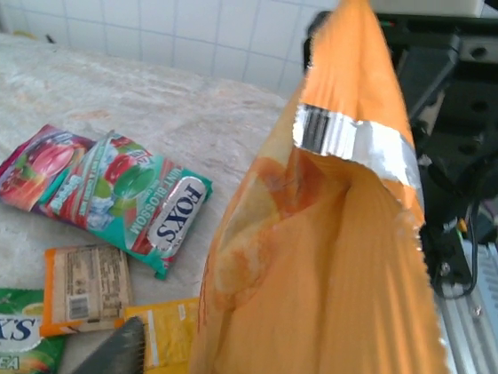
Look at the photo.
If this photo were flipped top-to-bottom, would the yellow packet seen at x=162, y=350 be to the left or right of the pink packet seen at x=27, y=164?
right

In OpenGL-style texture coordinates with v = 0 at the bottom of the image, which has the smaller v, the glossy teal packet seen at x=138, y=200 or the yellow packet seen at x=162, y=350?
the yellow packet

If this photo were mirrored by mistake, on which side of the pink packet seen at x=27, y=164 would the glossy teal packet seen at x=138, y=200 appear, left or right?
left

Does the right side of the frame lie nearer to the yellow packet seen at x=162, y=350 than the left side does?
no

